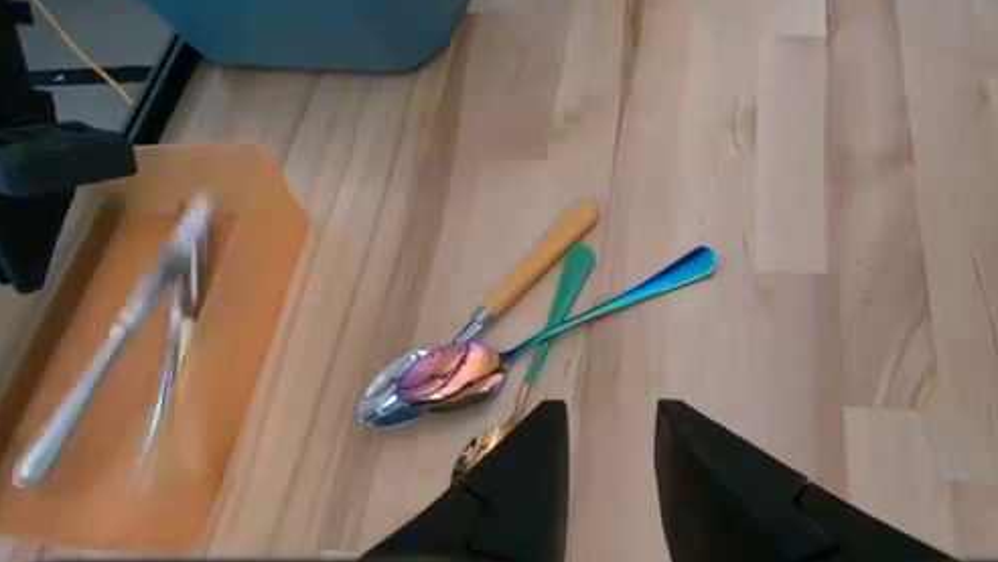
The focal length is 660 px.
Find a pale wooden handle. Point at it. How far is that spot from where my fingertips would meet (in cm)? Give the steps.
Where the fingertips would meet: pixel (614, 436), depth ≈ 11.0 cm
Pale wooden handle: pixel (581, 214), depth ≈ 42.5 cm
Forward = object depth - fingertip depth = 42.5 - 11.0 = 31.5 cm
Right of the fingertips ≈ 0.8 cm
Down from the fingertips ≈ -8.9 cm
Distance = √(forward² + right² + down²) = √(31.5² + 0.8² + (-8.9)²) = 32.7 cm
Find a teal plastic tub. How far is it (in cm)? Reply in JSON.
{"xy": [337, 9], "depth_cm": 45.6}
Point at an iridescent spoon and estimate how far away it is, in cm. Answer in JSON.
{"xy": [455, 376], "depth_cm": 37.0}
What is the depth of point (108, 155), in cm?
29.8
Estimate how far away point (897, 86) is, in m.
0.426
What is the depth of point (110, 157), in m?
0.299
